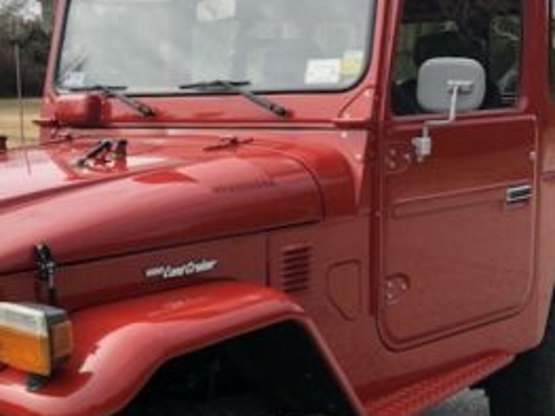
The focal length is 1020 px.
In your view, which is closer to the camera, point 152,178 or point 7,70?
point 152,178

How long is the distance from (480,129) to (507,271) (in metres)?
0.60

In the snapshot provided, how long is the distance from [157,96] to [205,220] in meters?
1.05

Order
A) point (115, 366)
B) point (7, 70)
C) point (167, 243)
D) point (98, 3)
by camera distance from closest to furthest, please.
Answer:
point (115, 366), point (167, 243), point (98, 3), point (7, 70)

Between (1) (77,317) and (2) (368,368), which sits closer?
(1) (77,317)

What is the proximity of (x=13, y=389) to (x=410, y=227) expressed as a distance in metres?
1.67

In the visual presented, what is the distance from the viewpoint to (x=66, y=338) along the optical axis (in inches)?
88.6

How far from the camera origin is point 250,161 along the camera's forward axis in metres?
3.11

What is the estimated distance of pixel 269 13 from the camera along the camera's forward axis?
11.7 feet

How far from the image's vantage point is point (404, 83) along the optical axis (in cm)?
348

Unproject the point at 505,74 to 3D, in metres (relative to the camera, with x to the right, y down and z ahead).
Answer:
(0.85, -0.49, 4.01)

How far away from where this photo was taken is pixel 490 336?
398 cm

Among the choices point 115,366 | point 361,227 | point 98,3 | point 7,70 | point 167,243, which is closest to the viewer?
point 115,366

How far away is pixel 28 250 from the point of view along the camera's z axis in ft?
7.91

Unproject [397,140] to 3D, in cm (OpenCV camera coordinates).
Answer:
(39, -22, 342)

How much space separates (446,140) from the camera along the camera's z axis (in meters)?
3.62

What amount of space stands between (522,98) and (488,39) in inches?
12.2

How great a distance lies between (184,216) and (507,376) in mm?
2164

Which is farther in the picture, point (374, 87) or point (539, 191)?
point (539, 191)

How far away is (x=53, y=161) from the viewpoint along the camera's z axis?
10.6ft

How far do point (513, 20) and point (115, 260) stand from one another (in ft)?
6.87

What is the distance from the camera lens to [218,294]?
2.71 meters

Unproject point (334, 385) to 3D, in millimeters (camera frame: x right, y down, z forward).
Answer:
(167, 520, 2986)
